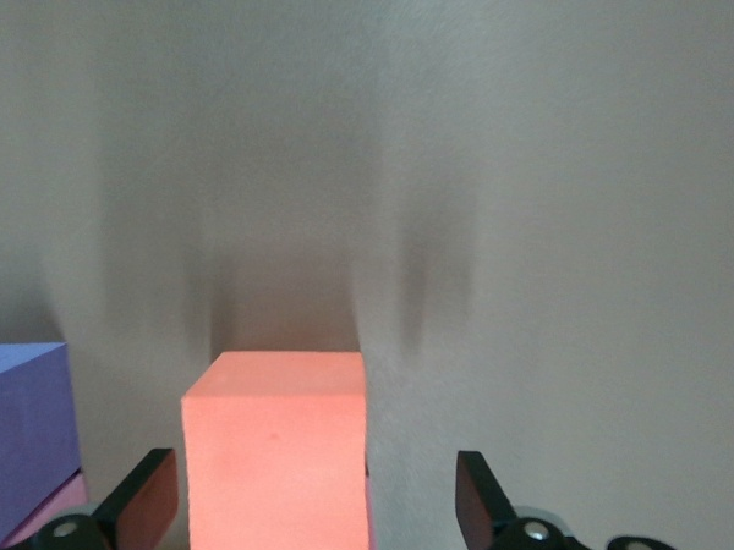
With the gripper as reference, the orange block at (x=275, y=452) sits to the left.
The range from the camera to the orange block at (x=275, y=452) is 14.2 cm.
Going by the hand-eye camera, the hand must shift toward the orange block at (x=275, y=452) up.
